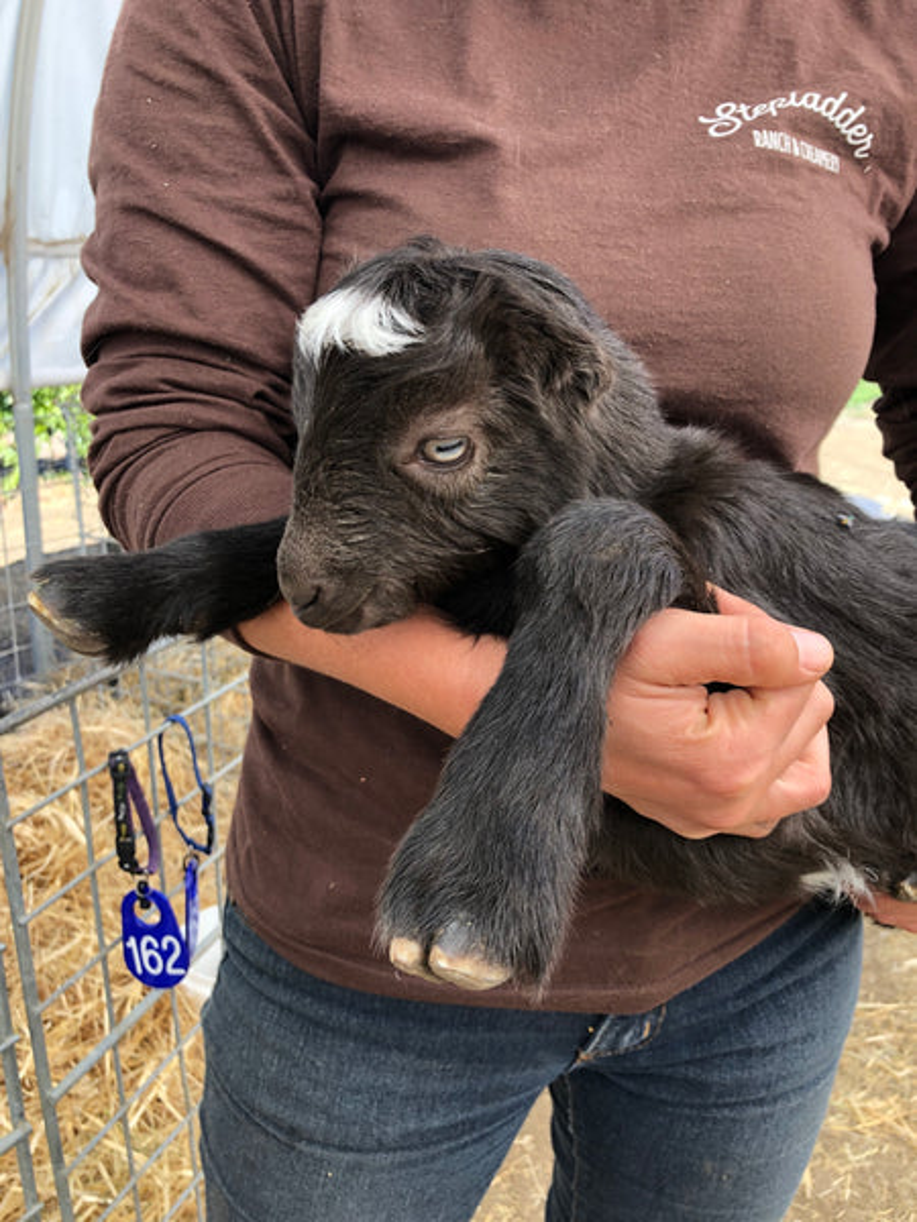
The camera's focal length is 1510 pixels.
The distance from the camera to the blue ear tag located at (155,939) is 91.4cm.
The range from the camera to pixel (212,495) is 60.6cm.
The distance from the camera to pixel (410,300) is 57.5cm.
The real-world distance between pixel (212,495) and the blue ear tag located at (155,939) is approximately 40.3cm.
The vector from pixel (410,300) to pixel (151,591) has a length of 16.3cm.
The distance from the camera to pixel (406,453) is 57.8cm.
